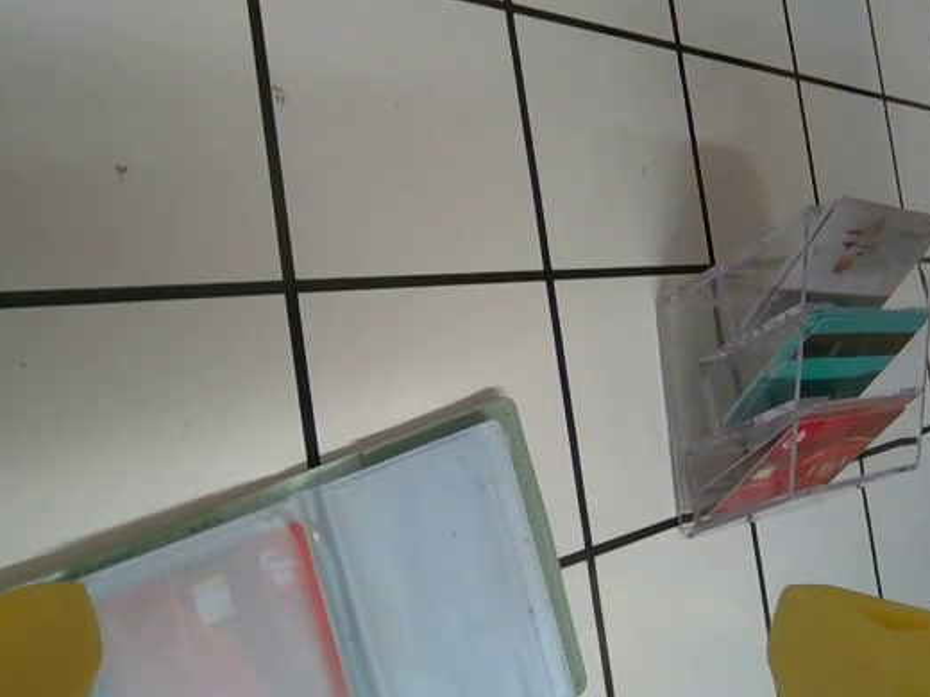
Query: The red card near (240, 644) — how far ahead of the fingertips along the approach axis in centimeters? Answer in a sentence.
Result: In the gripper's forward direction, the gap from the tips to the red card near (240, 644) measures 5.6 cm.
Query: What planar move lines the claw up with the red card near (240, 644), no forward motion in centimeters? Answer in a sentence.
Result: Aligning the claw with the red card near (240, 644) in the gripper frame takes 4.7 cm left and 6.9 cm down.
